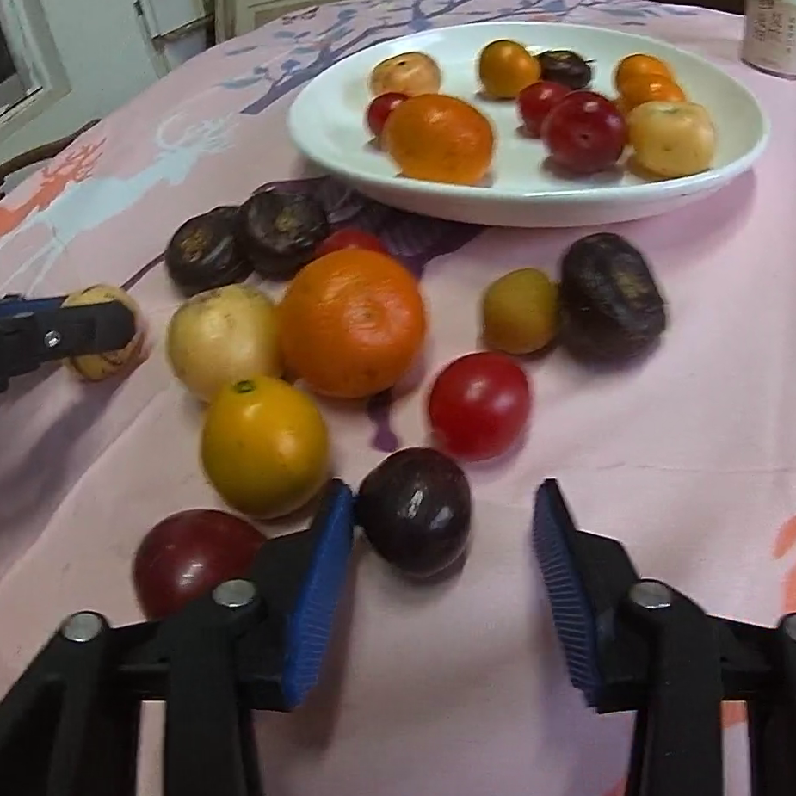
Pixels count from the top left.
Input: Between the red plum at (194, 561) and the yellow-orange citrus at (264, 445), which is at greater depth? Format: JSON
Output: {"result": "yellow-orange citrus"}
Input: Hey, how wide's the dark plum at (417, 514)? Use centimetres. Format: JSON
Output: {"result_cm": 2.8}
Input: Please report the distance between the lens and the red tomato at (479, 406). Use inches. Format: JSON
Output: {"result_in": 5.3}
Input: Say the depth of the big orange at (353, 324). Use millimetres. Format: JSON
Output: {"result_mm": 145}
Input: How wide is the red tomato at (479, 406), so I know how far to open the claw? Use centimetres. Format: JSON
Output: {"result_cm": 2.8}
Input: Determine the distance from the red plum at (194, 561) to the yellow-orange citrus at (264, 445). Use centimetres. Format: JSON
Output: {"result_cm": 3.5}
